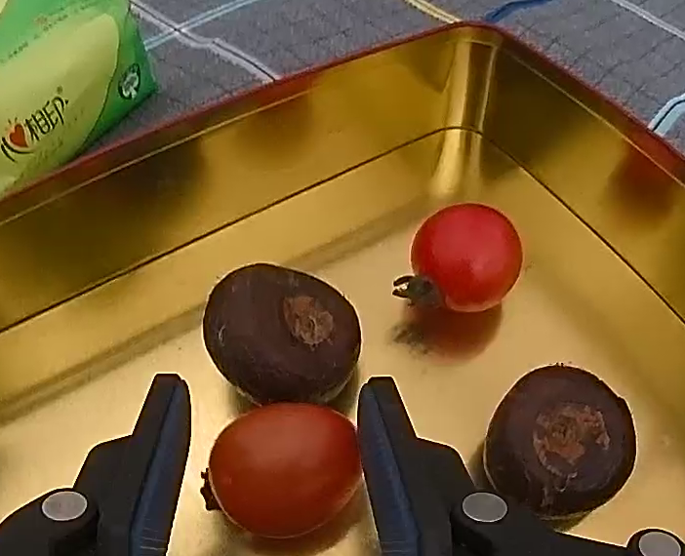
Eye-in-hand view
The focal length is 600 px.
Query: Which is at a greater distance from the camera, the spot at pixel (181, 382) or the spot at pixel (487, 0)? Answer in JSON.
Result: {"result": "spot at pixel (487, 0)"}
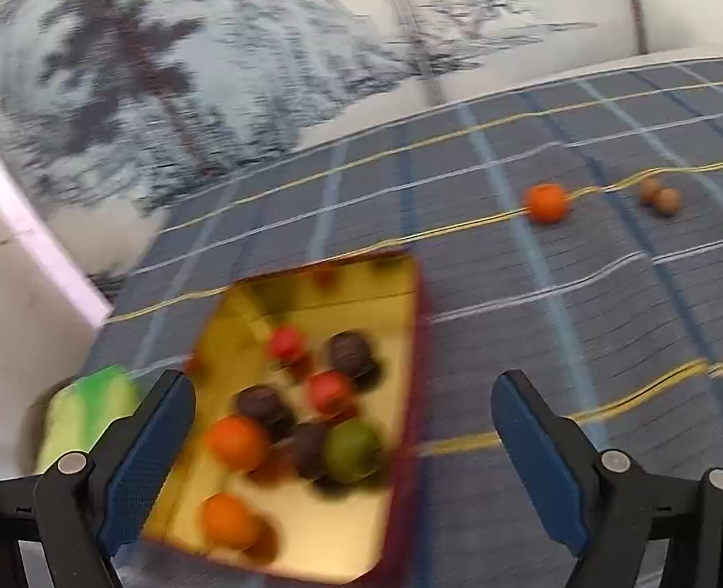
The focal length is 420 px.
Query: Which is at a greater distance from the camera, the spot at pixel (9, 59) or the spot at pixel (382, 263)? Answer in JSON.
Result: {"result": "spot at pixel (9, 59)"}
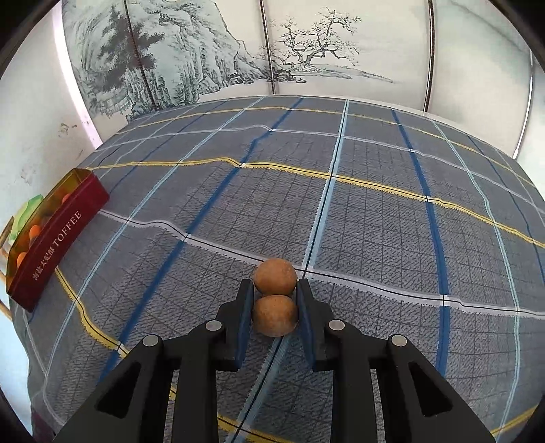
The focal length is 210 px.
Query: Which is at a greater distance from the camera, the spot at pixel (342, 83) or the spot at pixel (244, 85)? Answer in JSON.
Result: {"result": "spot at pixel (244, 85)"}
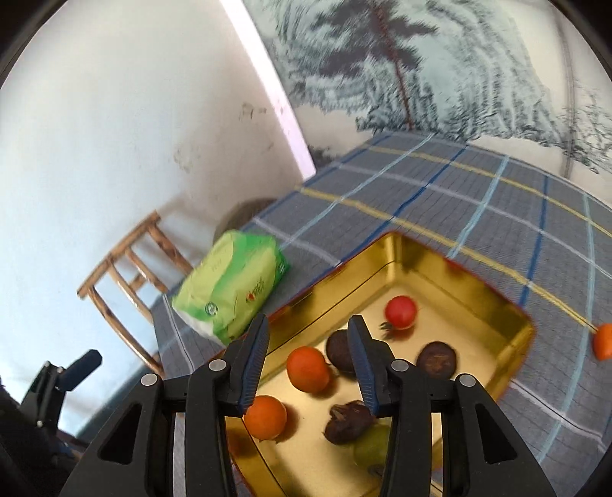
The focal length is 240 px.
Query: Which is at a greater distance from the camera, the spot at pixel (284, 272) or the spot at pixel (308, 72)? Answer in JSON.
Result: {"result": "spot at pixel (308, 72)"}
